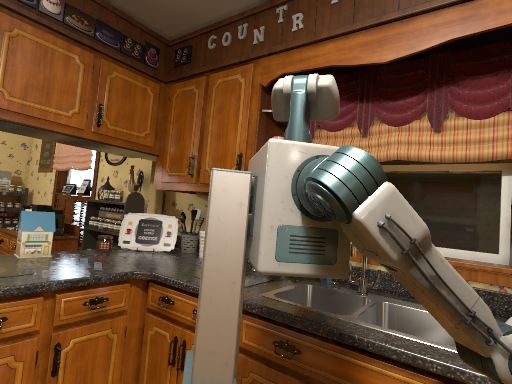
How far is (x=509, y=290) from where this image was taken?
53.32 inches

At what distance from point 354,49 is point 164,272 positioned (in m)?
1.50

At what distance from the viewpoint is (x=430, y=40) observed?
1267 mm

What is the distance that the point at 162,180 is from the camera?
7.123 ft

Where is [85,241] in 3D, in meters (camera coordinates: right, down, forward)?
(-1.616, 0.469, 2.887)

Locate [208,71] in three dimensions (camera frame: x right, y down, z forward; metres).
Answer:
(-0.314, -0.796, 2.012)

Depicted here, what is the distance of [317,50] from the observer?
1572mm

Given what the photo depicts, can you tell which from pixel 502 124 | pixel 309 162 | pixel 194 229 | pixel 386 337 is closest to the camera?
pixel 309 162

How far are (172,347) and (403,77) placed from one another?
1835 millimetres

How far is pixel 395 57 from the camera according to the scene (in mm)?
1342

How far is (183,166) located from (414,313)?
1557 mm

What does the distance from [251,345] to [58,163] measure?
349.7 cm

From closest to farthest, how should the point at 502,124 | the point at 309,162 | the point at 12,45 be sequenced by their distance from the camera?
1. the point at 309,162
2. the point at 502,124
3. the point at 12,45

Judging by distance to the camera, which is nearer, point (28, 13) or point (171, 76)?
point (28, 13)

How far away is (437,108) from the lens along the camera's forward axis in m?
1.50

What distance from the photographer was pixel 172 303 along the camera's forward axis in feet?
5.16

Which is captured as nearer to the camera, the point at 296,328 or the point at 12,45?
the point at 296,328

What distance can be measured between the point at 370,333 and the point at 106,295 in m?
1.25

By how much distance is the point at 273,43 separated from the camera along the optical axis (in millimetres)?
1721

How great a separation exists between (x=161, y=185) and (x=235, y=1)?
1.28 m

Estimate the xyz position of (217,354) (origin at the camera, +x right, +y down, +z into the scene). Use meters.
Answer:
(-0.081, 0.341, 0.640)

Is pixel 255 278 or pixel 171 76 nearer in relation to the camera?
pixel 255 278

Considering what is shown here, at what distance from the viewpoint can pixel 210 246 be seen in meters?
0.65
